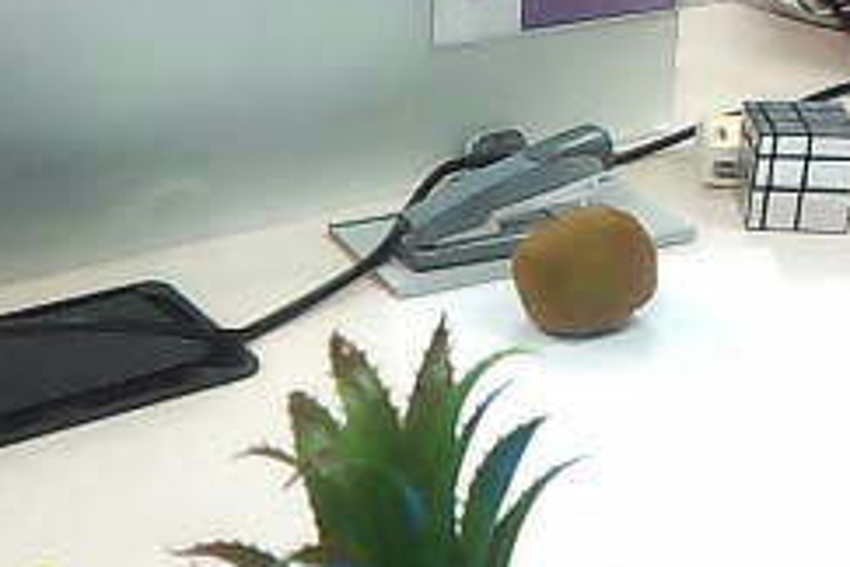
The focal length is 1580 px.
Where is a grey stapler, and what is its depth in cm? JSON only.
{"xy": [470, 222], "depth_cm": 82.1}
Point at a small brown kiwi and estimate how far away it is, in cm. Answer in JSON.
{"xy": [585, 267], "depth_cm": 74.4}
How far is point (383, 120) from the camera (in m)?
0.89
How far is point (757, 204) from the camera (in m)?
0.88
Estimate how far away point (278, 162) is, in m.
0.86
